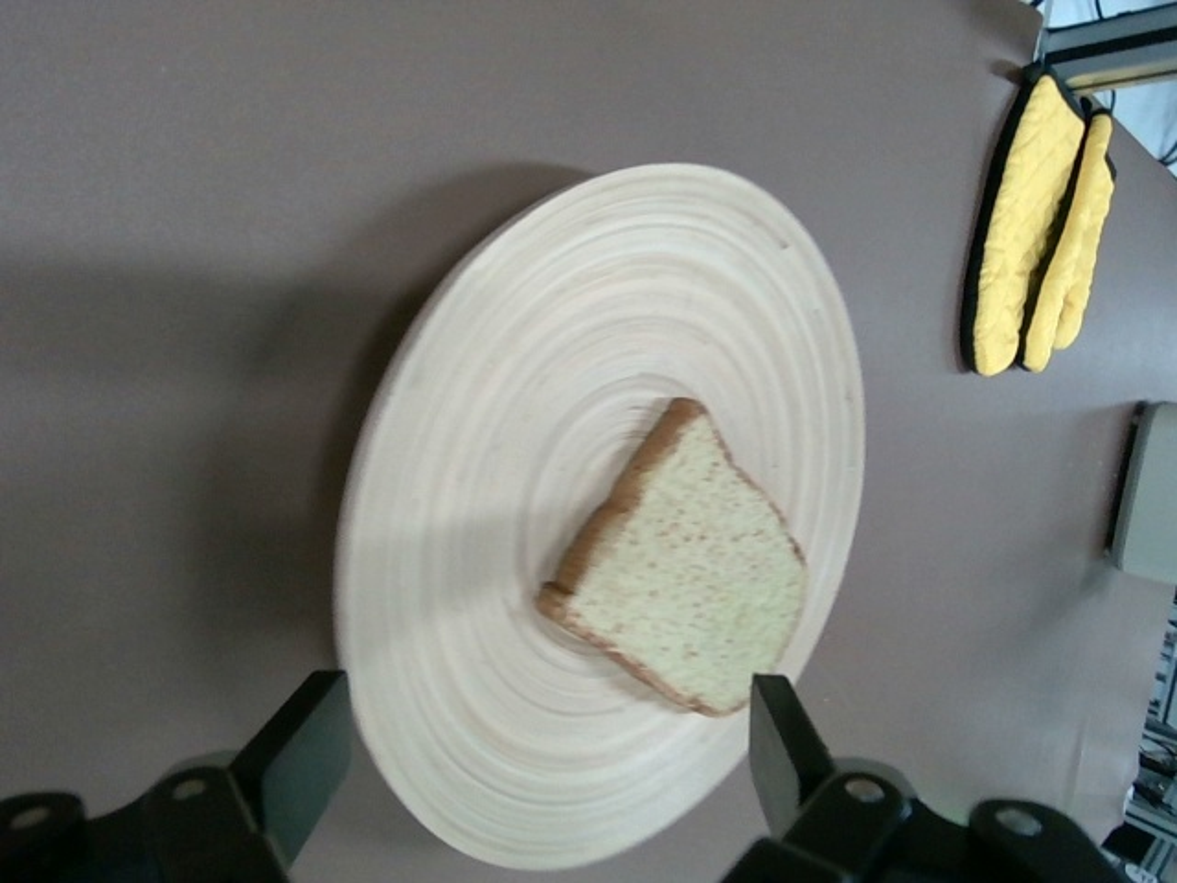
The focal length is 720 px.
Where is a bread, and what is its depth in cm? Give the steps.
Location: (681, 578)
Edges: (629, 671), (753, 484)
Span in pixels = sqrt((753 - 629)^2 + (671 - 484)^2) = 224 px
Physical span: about 10.9 cm
Depth = focal length * physical span / span in pixels = 720 * 10.9 / 224 = 35.0 cm
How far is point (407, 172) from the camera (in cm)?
25.0
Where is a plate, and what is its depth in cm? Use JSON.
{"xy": [655, 284], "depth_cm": 30.0}
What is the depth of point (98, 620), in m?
0.21
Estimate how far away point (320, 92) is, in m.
0.23
